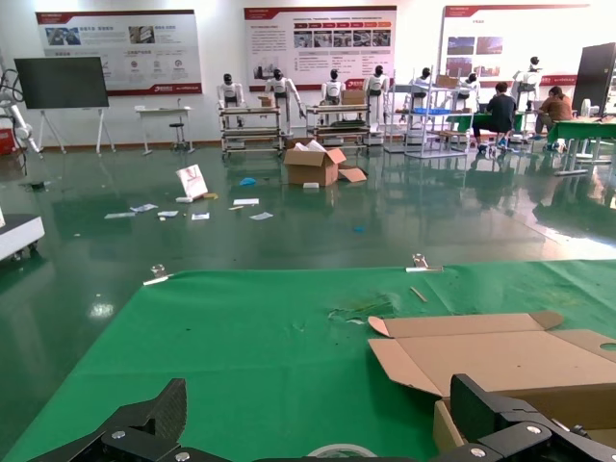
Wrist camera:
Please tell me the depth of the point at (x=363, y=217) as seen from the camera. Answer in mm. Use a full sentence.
In this image, the depth of the point at (x=363, y=217) is roughly 3310 mm.
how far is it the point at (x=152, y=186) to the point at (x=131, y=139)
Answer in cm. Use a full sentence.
A string stretched from the point at (x=152, y=186) to the point at (x=131, y=139) would measure 225.3 cm.
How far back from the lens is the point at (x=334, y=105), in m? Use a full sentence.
The point at (x=334, y=105) lies at roughly 5.355 m from the camera.
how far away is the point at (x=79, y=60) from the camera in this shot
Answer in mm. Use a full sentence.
Along the camera's viewing axis, the point at (x=79, y=60) is 5402 mm out.
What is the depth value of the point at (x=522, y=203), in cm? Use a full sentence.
The point at (x=522, y=203) is at a depth of 358.9 cm.
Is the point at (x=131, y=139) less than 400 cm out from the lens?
No
